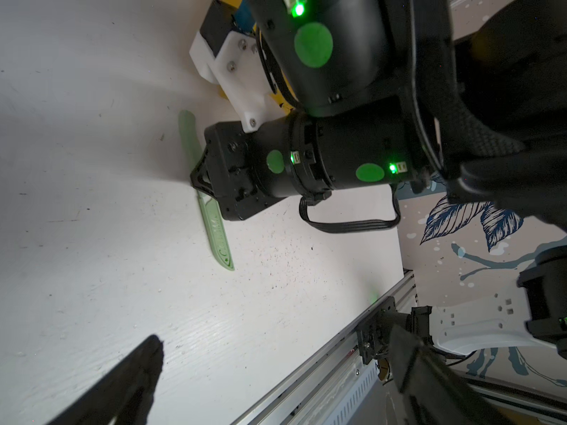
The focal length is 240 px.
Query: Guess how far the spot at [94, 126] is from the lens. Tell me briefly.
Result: Around 194mm.
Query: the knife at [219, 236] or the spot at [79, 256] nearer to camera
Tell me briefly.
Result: Should be the spot at [79, 256].
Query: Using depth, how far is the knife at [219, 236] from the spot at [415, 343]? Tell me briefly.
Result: 221mm
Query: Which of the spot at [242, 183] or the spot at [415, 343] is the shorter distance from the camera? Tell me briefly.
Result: Should be the spot at [415, 343].
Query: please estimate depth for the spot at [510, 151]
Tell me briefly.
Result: 89mm.
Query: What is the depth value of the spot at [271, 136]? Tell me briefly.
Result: 159mm from the camera.
